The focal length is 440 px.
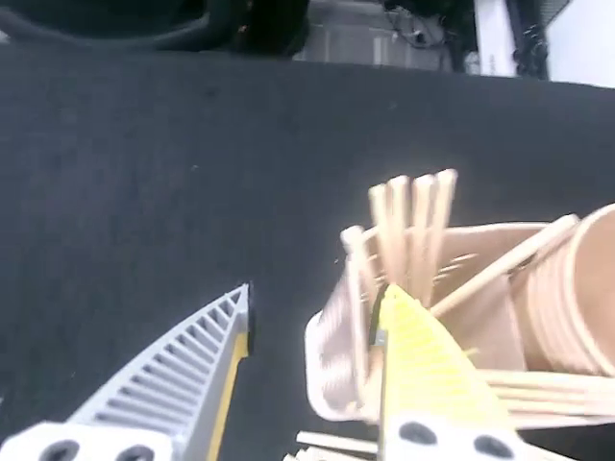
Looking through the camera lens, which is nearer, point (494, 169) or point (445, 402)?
point (445, 402)

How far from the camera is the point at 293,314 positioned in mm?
317

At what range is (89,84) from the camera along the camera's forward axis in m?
0.36

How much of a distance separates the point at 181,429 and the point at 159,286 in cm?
25.6

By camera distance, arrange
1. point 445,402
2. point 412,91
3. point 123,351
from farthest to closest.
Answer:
point 412,91 > point 123,351 > point 445,402

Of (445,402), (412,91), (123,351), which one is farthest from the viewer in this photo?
(412,91)

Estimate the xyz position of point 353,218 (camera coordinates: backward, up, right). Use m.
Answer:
(-0.343, 0.005, 0.044)

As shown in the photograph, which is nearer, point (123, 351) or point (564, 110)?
point (123, 351)

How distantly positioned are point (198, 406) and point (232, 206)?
266 millimetres

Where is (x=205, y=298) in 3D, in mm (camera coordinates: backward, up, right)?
(-318, -53, -67)

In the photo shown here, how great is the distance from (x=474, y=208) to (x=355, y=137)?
0.366 ft

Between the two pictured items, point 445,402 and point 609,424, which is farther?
point 609,424

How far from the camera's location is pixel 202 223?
335 mm

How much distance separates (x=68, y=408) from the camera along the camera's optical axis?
28.6 cm

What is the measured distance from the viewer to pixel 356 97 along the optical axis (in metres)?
0.38

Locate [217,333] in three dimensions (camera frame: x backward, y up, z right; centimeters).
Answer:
(-10.1, -2.5, -1.8)

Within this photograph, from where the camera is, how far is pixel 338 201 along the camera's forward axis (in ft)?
1.14

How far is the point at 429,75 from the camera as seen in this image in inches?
15.20

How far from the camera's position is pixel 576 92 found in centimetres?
38.9

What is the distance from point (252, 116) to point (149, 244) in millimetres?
133

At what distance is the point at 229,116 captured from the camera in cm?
36.4

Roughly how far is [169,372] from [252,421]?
0.23 metres

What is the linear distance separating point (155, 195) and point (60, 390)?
5.85 inches
